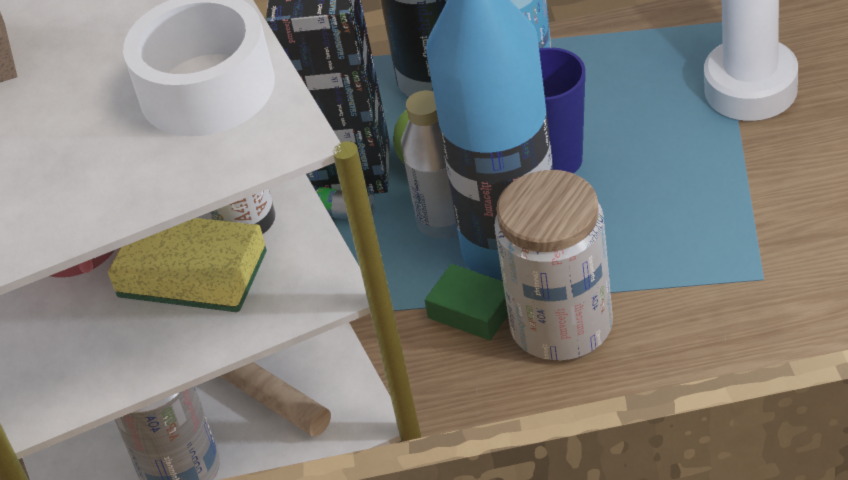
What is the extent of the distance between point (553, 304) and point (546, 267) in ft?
0.14

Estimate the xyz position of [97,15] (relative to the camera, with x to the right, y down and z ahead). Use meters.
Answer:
(-0.246, -0.169, 1.381)

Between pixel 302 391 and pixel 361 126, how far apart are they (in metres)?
0.25

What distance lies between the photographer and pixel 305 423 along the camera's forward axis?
146.2cm

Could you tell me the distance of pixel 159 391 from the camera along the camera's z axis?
1324 mm

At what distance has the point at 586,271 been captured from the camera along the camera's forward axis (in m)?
1.43

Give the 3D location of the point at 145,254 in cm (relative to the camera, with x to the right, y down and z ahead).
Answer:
(-21.0, 1.1, 138.1)

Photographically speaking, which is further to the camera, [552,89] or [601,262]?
[552,89]

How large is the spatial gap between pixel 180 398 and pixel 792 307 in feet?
1.68

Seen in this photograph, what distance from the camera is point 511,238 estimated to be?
1417 millimetres

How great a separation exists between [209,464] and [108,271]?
0.592 ft

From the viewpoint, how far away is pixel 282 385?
4.874 ft

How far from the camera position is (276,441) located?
1.48 m

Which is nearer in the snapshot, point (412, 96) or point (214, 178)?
point (214, 178)

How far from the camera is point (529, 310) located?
1.46 meters

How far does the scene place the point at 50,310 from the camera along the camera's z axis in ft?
4.57

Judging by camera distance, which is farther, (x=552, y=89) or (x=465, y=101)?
(x=552, y=89)
